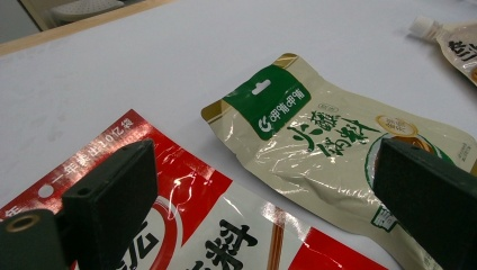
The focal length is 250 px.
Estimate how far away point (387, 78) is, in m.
0.23
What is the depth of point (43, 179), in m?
0.16
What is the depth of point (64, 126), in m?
0.22
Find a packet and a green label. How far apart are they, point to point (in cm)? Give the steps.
Packet: at (304, 131), depth ≈ 19.1 cm
Green label: at (272, 96), depth ≈ 20.5 cm
Gap in the image plane ≈ 3.7 cm
Depth gap = 20.5 - 19.1 = 1.4 cm
Straight-line distance = sqrt(gap in the image plane^2 + depth gap^2) = sqrt(3.7^2 + 1.4^2) = 4.0 cm
